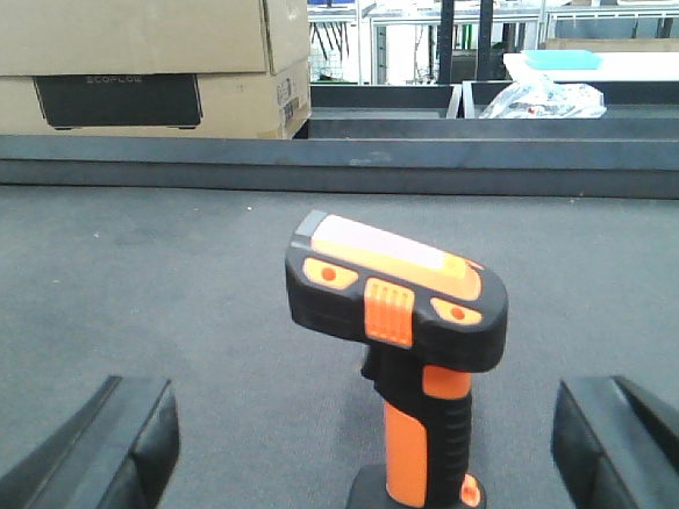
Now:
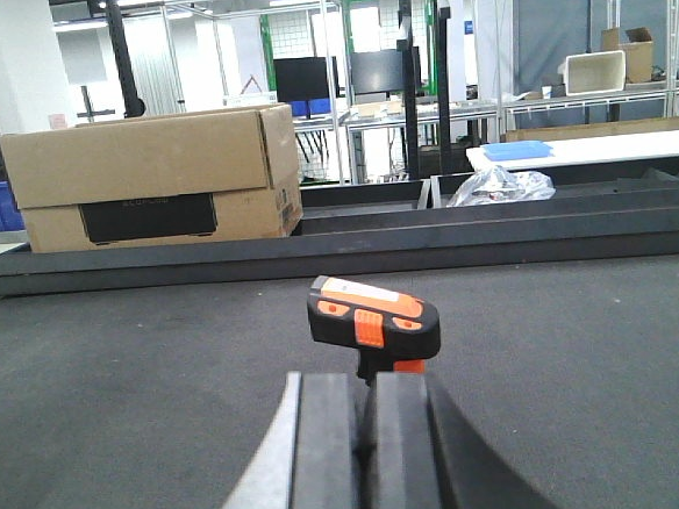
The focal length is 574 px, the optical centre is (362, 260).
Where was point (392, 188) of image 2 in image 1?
[417, 92]
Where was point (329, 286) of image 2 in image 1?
[326, 232]
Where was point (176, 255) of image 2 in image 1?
[150, 150]
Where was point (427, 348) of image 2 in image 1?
[486, 354]
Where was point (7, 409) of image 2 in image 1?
out of view
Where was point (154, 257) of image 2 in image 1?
[123, 150]
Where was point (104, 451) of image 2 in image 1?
[9, 415]
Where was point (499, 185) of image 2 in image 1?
[543, 97]
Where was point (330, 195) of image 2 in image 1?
[346, 95]
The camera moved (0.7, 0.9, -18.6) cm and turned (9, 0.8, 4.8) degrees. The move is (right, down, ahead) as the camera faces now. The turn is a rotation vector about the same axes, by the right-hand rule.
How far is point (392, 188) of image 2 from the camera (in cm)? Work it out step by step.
Match in image 1: (417, 92)
Lens distortion: small
Corrected for the turn = (417, 92) rotated by (-9, -0.8, -4.8) degrees = (397, 183)
Shift in x = 397 - 392 = 5 px, too small to triangulate
Depth ~ 183.0 cm
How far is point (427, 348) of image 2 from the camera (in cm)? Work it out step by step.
Match in image 1: (486, 354)
Lens distortion: small
Corrected for the turn = (486, 354) rotated by (-9, -0.8, -4.8) degrees = (494, 438)
Shift in y = 438 - 348 = 90 px
Pixels from centre = 438 - 260 = 178 px
Depth = (focal length * move down - pixels from centre * move ahead) / shift = (574 * 0.9 - 178 * (-18.6)) / 90 = (516.6 - (-3310.8)) / 90 = 3827.4 / 90 = 42.5 cm
